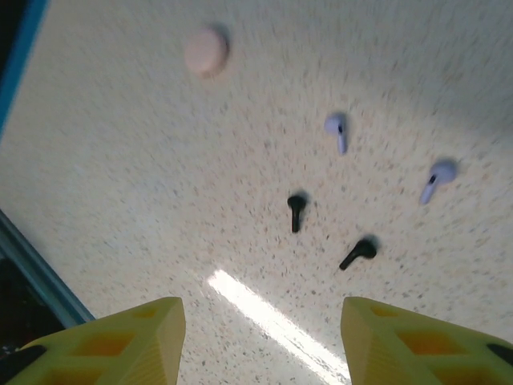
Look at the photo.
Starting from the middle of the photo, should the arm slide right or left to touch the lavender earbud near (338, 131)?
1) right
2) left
1
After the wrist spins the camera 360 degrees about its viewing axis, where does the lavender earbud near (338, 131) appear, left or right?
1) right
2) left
1
